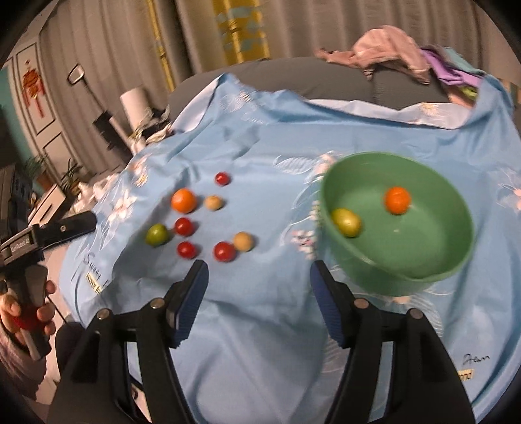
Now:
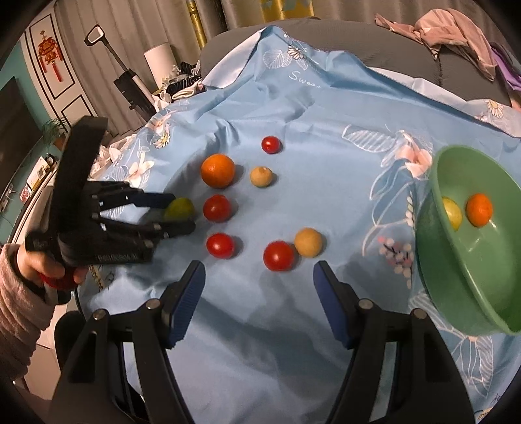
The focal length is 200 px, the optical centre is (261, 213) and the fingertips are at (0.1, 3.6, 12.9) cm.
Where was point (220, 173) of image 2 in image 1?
[185, 203]
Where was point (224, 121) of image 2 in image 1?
[188, 162]
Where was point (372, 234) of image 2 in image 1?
[288, 230]
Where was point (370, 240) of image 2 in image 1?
[286, 234]
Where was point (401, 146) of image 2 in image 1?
[319, 165]
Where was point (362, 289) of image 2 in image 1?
[278, 266]
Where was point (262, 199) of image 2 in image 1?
[214, 218]
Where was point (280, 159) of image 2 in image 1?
[228, 189]
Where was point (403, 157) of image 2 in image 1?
[319, 173]
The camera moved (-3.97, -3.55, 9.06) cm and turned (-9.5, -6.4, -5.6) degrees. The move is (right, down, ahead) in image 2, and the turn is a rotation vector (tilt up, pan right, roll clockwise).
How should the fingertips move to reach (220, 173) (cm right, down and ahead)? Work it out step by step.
In image 1: (185, 203)
Lens distortion: too large to triangulate
Estimated depth ≈ 24.1 cm
Right of the camera ≈ -5.1 cm
Down from the camera ≈ -5.0 cm
From the fingertips = (right, down, depth) - fingertips = (-5.1, -5.0, 24.1) - (0.1, 3.6, 12.9) = (-5.2, -8.6, 11.2) cm
Between the fingers? no
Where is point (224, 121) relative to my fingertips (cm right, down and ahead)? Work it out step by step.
In image 1: (188, 162)
Lens distortion: small
Corrected for the turn = (188, 162) rotated by (9.5, 6.4, 5.6) degrees = (216, 121)
Disparity in x = 216 - 224 = -8 px, too small to triangulate
Estimated depth ≈ 30.5 cm
Right of the camera ≈ -6.3 cm
Down from the camera ≈ -15.4 cm
From the fingertips = (right, down, depth) - fingertips = (-6.3, -15.4, 30.5) - (0.1, 3.6, 12.9) = (-6.4, -19.0, 17.6) cm
Between the fingers? no
